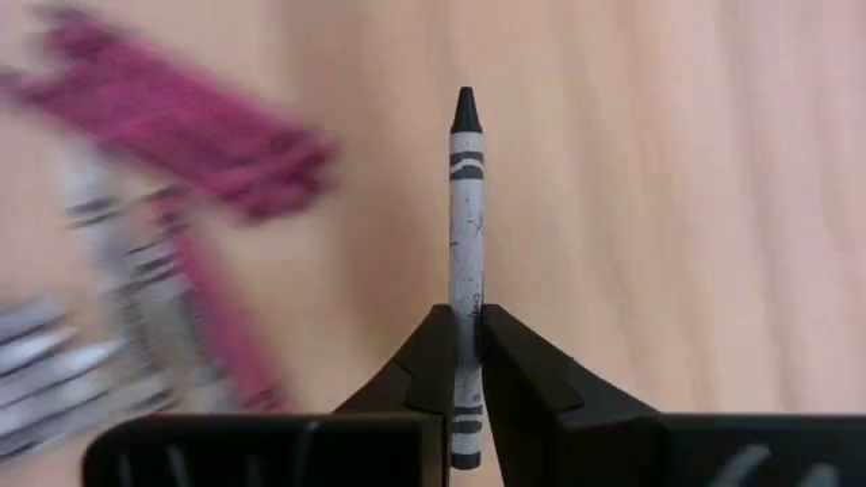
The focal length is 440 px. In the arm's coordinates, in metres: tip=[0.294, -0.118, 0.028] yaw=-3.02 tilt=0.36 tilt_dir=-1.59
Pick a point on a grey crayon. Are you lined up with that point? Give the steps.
Grey crayon: at (466, 244)
Where the gripper would land: (457, 301)
Error right in the picture ≈ -0.003 m
Error up in the picture ≈ 0.018 m
Picture right, in the arm's axes = (cos(yaw), sin(yaw)) = (cos(-3.02), sin(-3.02)) = (-0.993, -0.121)
Picture up, in the arm's axes = (-sin(yaw), cos(yaw)) = (0.121, -0.993)
Move = error right · picture right + error up · picture up = -0.003 · (-0.993, -0.121) + 0.018 · (0.121, -0.993) = (0.005, -0.018) m
Goal = tip + move = (0.294, -0.118) + (0.005, -0.018) = (0.299, -0.136) m
Length of the move = √(0.005² + (-0.018)²) = 0.019 m
Lined up (within 0.02 m)? 0.019 < 0.02, so yes
